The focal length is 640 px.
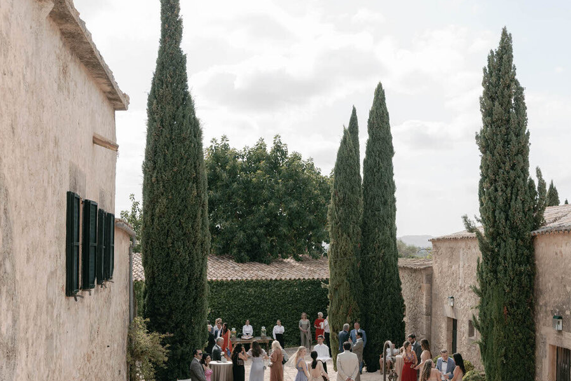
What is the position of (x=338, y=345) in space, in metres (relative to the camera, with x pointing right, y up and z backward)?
(1.71, -4.97, -20.56)

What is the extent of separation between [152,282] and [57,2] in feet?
37.1

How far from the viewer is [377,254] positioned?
2144 cm

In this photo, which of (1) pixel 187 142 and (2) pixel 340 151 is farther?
(2) pixel 340 151

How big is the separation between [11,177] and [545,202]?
1225 centimetres

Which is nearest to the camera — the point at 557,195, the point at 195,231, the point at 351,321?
the point at 195,231

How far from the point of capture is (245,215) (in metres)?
33.8

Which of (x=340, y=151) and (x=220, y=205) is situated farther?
(x=220, y=205)

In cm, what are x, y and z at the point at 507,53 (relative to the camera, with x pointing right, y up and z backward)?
(479, 295, -1387)

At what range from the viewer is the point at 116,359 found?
9904 mm

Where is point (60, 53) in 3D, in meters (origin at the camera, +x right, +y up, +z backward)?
(-1.87, 1.13, -5.44)

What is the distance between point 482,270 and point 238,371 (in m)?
6.44

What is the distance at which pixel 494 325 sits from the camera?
1362cm

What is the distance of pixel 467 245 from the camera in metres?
17.7

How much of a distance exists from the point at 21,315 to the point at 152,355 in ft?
29.5

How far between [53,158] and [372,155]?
17.6 metres

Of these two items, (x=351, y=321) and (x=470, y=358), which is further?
(x=351, y=321)

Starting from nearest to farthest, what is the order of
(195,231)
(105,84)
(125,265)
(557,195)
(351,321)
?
(105,84) → (125,265) → (195,231) → (351,321) → (557,195)

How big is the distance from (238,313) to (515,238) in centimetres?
1392

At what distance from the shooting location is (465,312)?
58.0 feet

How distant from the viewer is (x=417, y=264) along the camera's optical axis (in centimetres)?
2212

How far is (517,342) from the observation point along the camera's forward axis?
1342 centimetres

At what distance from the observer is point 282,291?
1022 inches
